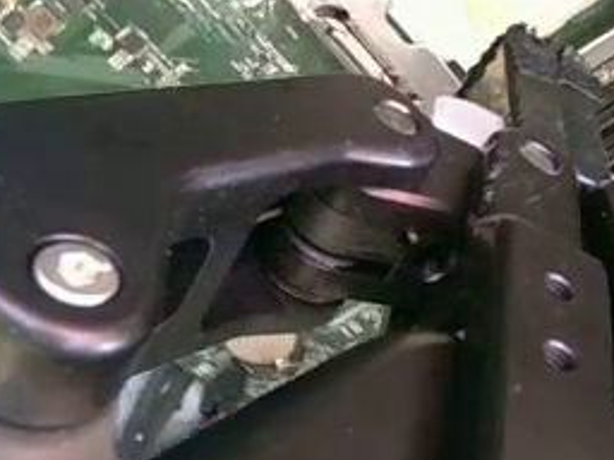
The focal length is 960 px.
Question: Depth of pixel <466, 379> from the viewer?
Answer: 79mm

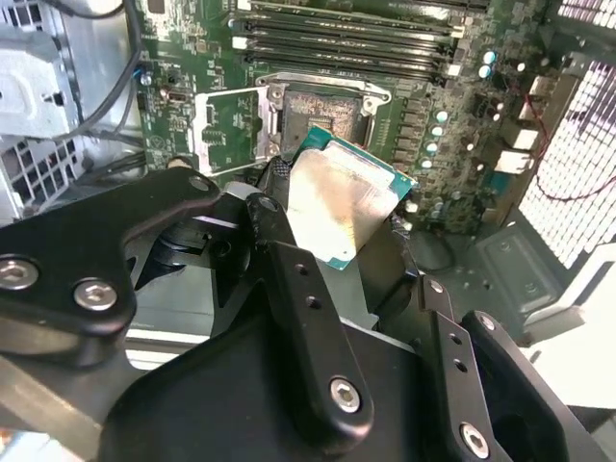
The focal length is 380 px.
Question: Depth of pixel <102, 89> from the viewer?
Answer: 304mm

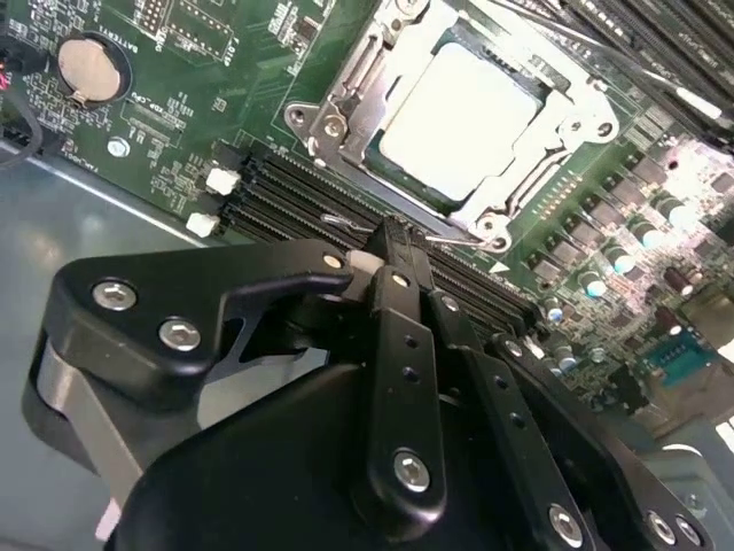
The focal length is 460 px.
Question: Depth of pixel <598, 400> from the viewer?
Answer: 236mm

